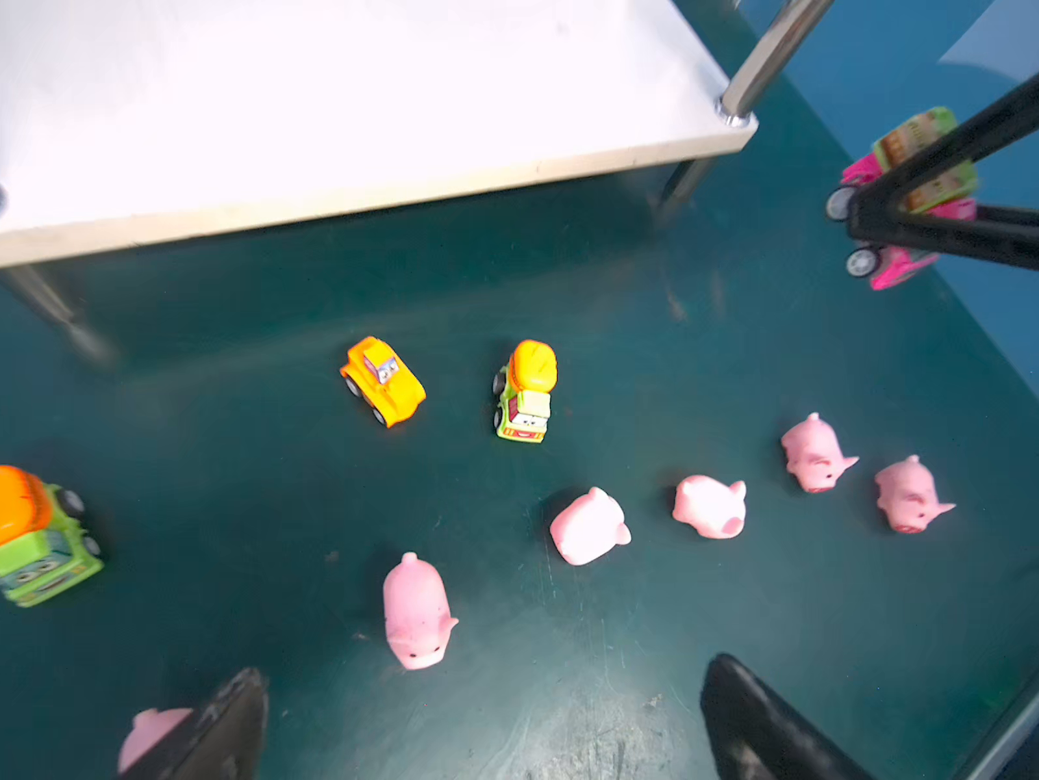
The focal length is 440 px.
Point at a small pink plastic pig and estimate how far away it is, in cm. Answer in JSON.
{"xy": [418, 610], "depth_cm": 20.3}
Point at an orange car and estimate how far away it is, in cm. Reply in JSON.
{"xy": [375, 372], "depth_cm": 23.4}
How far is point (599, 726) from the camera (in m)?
0.228
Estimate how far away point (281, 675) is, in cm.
20.2
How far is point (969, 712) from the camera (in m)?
0.286
